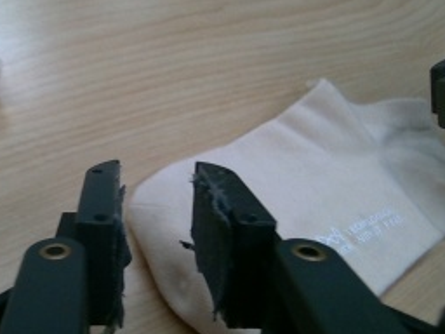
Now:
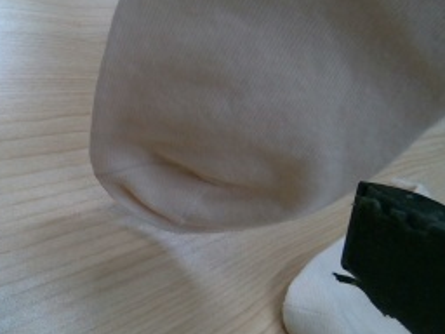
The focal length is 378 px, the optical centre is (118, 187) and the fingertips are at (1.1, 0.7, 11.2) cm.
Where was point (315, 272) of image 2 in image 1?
[172, 171]
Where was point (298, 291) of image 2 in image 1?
[144, 189]
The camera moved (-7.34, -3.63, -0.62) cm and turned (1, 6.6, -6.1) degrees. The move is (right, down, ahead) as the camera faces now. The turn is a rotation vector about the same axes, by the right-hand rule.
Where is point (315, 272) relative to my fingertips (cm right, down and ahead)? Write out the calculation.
Match in image 1: (172, 171)
Lens distortion: small
Corrected for the turn = (172, 171) rotated by (-1, -6.6, 6.1) degrees = (129, 181)
Parallax in x = 129 - 315 = -186 px
Pixels from centre = 129 - 118 = 11 px
Depth = (focal length * move right - pixels from centre * move ahead) / parallax = (378 * (-7.34) - 11 * (-0.62)) / (-186) = (-2774.52 - (-6.82)) / (-186) = -2767.7 / (-186) = 14.9 cm
Right of the camera = (x - centre x) * depth / focal length = (315 - 118) * 14.9 / 378 = 7.8 cm
Down from the camera = (y - centre y) * depth / focal length = (272 - 187) * 14.9 / 378 = 3.4 cm
From the fingertips = (right, down, depth) - fingertips = (7.8, 3.4, 14.9) - (1.1, 0.7, 11.2) = (6.7, 2.7, 3.7) cm
Between the fingers? no
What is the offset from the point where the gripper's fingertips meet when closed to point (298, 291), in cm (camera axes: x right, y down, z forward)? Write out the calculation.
Match in image 1: (144, 189)
Lens distortion: small
Corrected for the turn = (144, 189) rotated by (-1, -6.6, 6.1) degrees = (100, 196)
Parallax in x = 100 - 298 = -198 px
Pixels from centre = 100 - 118 = -18 px
Depth = (focal length * move right - pixels from centre * move ahead) / parallax = (378 * (-7.34) - (-18) * (-0.62)) / (-198) = (-2774.52 - 11.16) / (-198) = -2785.68 / (-198) = 14.1 cm
Right of the camera = (x - centre x) * depth / focal length = (298 - 118) * 14.1 / 378 = 6.7 cm
Down from the camera = (y - centre y) * depth / focal length = (291 - 187) * 14.1 / 378 = 3.9 cm
From the fingertips = (right, down, depth) - fingertips = (6.7, 3.9, 14.1) - (1.1, 0.7, 11.2) = (5.6, 3.2, 2.9) cm
Between the fingers? no
